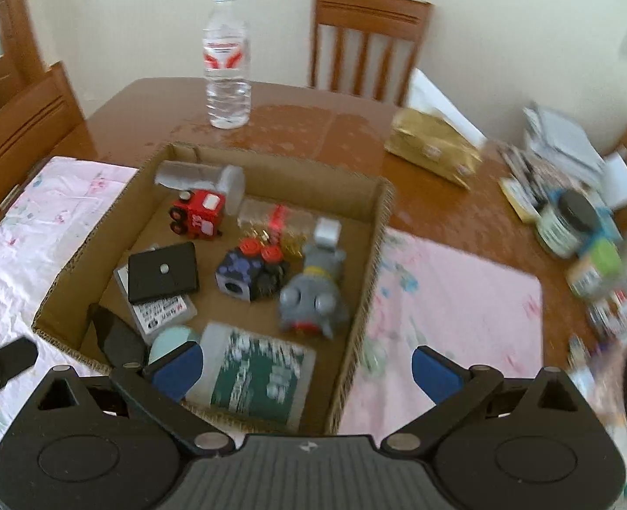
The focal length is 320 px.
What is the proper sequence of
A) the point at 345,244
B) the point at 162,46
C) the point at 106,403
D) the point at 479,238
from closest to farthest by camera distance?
1. the point at 106,403
2. the point at 345,244
3. the point at 479,238
4. the point at 162,46

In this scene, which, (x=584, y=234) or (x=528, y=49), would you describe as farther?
(x=528, y=49)

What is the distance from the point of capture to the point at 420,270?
0.334 m

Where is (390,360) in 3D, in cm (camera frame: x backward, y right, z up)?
(-27.6, 6.9, -9.4)

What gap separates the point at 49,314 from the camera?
205mm

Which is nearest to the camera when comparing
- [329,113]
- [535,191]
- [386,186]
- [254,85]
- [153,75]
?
[386,186]

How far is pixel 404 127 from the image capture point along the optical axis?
0.412 meters

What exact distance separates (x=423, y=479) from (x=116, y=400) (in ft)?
0.268

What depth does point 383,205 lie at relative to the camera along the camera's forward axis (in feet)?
0.971

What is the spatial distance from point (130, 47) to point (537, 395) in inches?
68.76

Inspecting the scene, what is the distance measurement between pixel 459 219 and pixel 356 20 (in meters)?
0.878

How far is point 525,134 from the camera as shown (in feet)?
3.129

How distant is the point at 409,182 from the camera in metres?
0.418

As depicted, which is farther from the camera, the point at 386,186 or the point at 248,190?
the point at 248,190

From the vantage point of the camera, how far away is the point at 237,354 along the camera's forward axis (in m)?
0.215

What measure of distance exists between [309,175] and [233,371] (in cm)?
20.3

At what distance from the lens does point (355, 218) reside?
1.161ft

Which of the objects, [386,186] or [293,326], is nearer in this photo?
[293,326]

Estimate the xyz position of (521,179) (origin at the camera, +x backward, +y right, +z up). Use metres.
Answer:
(-0.437, 0.334, 0.125)

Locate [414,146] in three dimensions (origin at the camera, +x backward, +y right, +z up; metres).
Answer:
(-0.415, 0.138, 0.150)

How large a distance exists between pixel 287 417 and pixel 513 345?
247mm

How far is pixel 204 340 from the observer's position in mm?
218

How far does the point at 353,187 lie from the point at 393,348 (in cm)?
16.1
